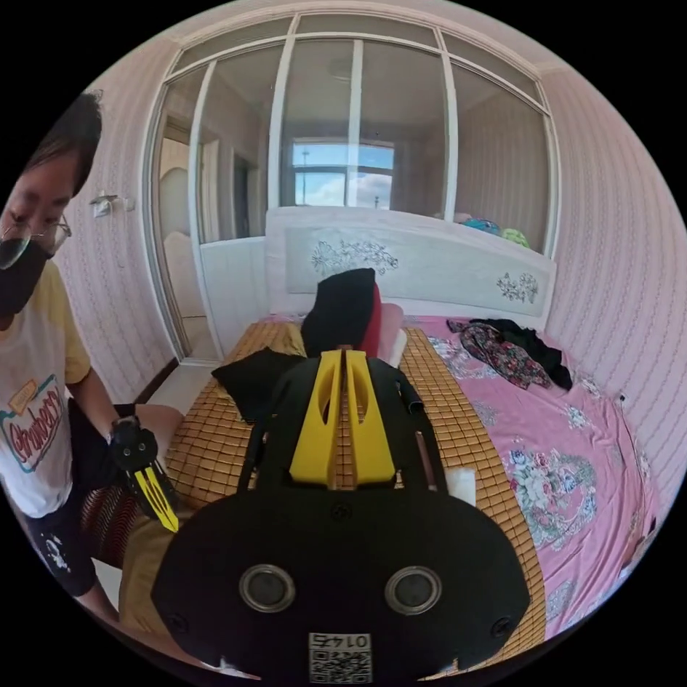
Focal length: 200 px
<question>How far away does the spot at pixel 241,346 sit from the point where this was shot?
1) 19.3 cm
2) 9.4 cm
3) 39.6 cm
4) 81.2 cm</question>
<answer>4</answer>
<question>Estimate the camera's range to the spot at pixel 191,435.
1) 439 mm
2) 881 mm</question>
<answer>1</answer>
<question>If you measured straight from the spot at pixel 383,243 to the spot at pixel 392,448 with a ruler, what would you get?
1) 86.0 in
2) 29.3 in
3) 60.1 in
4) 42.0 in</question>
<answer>4</answer>
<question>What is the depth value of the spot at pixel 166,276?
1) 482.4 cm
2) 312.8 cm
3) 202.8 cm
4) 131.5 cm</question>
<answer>4</answer>
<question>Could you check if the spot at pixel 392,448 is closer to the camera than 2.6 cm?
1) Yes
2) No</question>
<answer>2</answer>
